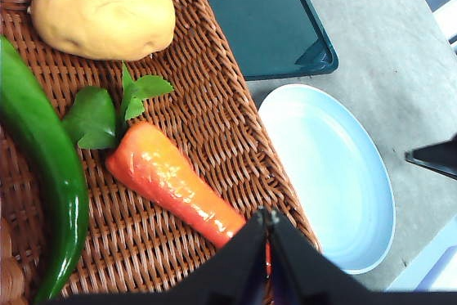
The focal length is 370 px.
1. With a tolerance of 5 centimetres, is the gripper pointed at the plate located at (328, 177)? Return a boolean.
False
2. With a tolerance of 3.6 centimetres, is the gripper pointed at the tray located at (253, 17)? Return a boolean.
False
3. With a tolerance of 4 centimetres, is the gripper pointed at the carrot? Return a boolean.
False
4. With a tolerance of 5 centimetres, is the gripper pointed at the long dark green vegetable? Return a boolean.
False
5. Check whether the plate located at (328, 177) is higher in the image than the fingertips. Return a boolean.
True
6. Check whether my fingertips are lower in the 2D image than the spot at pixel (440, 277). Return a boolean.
False
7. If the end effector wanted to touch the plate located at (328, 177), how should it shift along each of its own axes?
Right by 6.6 centimetres / down by 10.3 centimetres / forward by 25.1 centimetres
